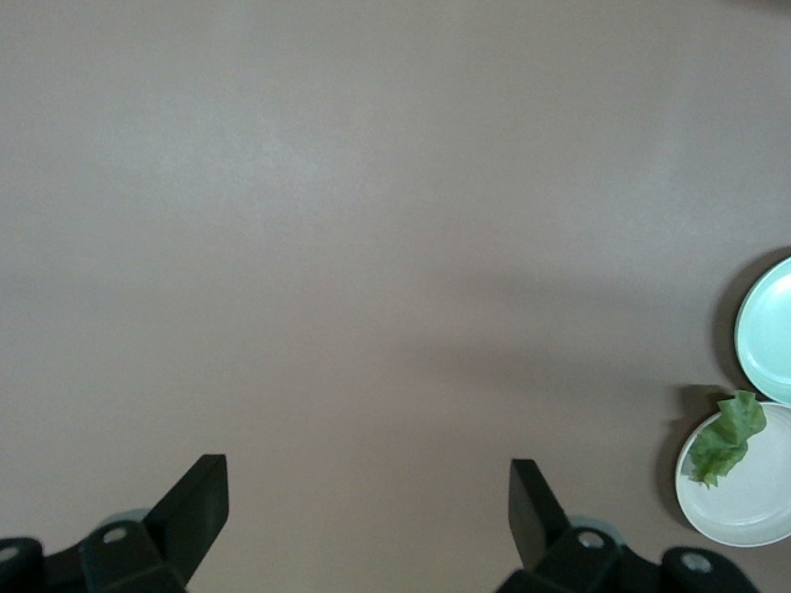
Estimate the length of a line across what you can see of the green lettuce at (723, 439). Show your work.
Physical size ≈ 13.2 cm
Edge pixels: (695, 481), (754, 396)
Apparent size = sqrt((754 - 695)^2 + (481 - 396)^2) = 103 px
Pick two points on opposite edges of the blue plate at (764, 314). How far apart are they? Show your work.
Physical size ≈ 14.6 cm
Edge pixels: (763, 276), (763, 393)
Apparent size = 393 - 276 = 117 px
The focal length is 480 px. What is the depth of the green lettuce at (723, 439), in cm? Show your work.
Distance = focal length * physical size / apparent size = 480 * 13.2 / 103 = 61.5 cm
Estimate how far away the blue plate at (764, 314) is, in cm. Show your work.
Distance = focal length * physical size / apparent size = 480 * 14.6 / 117 = 59.9 cm
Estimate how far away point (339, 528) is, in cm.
63.7
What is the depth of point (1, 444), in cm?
61.6
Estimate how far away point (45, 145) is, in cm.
55.6
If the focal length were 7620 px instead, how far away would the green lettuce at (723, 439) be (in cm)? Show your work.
Distance = focal length * physical size / apparent size = 7620 * 13.2 / 103 = 976.5 cm
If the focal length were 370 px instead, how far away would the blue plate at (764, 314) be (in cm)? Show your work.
Distance = focal length * physical size / apparent size = 370 * 14.6 / 117 = 46.2 cm
